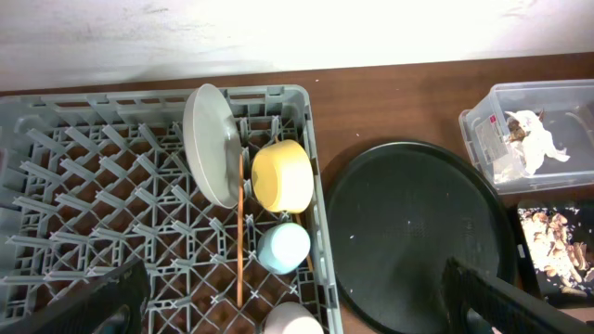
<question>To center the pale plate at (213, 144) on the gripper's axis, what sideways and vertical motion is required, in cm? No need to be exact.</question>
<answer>left 14 / down 11</answer>
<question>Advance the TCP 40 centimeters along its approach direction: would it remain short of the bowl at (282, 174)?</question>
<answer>No.</answer>
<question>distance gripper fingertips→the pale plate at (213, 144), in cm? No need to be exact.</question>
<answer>41</answer>
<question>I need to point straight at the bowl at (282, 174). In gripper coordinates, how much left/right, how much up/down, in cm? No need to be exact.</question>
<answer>left 2 / down 12</answer>
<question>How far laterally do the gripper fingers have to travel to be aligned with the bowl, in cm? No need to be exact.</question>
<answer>left 2</answer>
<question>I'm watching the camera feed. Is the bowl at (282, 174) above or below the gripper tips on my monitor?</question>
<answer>Above.</answer>
